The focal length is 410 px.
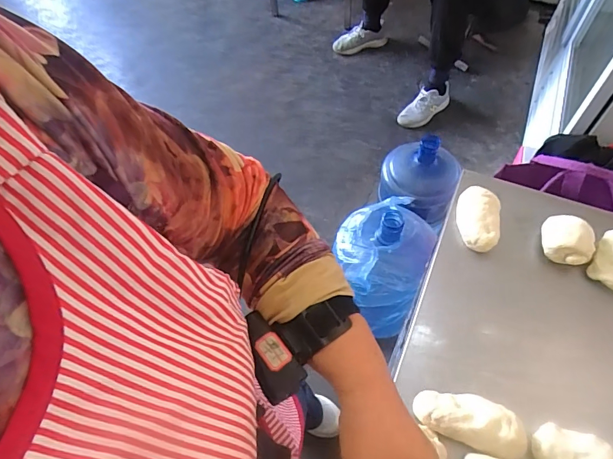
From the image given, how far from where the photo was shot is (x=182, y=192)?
27.1 cm

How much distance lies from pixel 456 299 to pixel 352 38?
177.9cm

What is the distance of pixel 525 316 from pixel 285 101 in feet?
5.145

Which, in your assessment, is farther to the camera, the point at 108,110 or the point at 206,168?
the point at 206,168

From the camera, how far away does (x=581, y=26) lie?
1419 millimetres

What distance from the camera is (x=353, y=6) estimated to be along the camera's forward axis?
2.369 m

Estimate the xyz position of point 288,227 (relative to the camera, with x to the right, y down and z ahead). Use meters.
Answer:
(-0.015, -0.002, 0.350)

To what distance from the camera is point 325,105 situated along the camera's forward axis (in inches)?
73.00

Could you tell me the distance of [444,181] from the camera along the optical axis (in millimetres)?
1143

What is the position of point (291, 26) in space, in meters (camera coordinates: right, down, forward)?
(-0.074, -1.043, 2.095)

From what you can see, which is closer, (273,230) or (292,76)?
(273,230)

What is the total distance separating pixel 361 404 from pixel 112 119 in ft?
0.827

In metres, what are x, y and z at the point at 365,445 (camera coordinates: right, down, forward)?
(0.043, 0.157, 0.296)

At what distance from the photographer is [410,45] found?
2.020 meters

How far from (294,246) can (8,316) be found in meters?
0.209

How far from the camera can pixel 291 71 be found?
76.41 inches

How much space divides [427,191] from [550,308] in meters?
0.675

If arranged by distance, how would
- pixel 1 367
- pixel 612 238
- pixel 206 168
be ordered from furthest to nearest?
pixel 612 238, pixel 206 168, pixel 1 367

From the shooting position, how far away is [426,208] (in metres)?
1.194

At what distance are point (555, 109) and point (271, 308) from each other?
1.669 m

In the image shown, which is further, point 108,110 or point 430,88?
point 430,88

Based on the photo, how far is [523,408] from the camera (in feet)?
1.502

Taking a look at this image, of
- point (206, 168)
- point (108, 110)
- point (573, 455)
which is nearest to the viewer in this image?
point (108, 110)
